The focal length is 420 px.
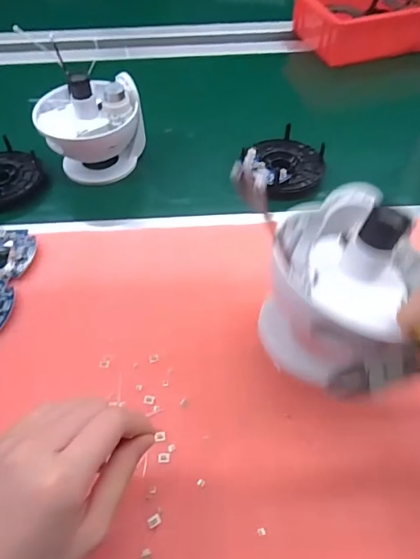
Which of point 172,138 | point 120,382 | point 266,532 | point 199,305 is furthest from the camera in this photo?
point 172,138

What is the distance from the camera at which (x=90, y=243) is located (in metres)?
0.435

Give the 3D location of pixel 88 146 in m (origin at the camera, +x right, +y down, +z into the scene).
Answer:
(-0.135, -0.149, 0.471)

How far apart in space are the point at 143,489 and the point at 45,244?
25.7cm

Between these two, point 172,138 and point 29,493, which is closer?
point 29,493

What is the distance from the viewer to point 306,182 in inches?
19.50

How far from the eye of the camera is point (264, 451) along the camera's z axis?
0.303m

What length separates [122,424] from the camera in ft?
0.734

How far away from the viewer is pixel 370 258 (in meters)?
0.262

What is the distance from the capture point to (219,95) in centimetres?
73.8

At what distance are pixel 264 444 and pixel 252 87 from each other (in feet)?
2.120

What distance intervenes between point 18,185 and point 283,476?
0.426 meters

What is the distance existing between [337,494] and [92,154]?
41.4 cm

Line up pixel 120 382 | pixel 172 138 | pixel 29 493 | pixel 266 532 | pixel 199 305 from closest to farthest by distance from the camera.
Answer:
1. pixel 29 493
2. pixel 266 532
3. pixel 120 382
4. pixel 199 305
5. pixel 172 138

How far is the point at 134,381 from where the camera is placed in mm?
347

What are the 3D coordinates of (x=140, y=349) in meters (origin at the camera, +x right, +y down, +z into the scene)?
(-0.061, 0.061, 0.365)

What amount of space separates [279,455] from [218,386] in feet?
0.223

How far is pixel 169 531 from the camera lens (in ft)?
0.919

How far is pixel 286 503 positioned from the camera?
28.5 centimetres

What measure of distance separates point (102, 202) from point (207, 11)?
2.960 ft

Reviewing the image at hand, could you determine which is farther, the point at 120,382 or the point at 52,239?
the point at 52,239

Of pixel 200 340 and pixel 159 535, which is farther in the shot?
pixel 200 340

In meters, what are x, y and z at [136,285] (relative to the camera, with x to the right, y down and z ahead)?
(-0.073, 0.006, 0.416)
